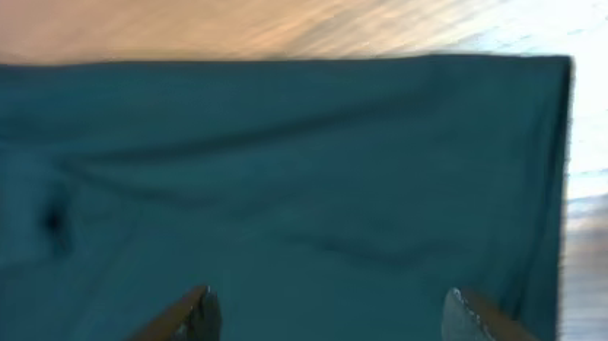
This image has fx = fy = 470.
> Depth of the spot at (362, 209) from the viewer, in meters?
Approximately 0.284 meters
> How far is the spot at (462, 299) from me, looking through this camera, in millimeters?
Approximately 86 millimeters
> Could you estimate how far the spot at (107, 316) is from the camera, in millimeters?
Approximately 429 millimeters
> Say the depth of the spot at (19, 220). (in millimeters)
Approximately 502 millimeters
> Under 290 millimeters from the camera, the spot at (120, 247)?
No
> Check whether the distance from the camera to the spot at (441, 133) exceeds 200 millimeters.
Yes
